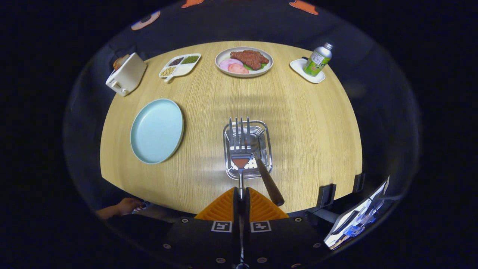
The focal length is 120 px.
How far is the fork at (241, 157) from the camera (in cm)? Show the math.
Actual span: about 2.4 cm
Edge pixels: (231, 158), (251, 157)
Apparent span = sqrt((251 - 231)^2 + (158 - 157)^2) = 20 px
Depth = focal length * actual span / apparent span = 120 * 2.4 / 20 = 14.4 cm
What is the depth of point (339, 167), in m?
0.283
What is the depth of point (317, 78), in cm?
33.2
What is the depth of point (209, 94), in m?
0.325
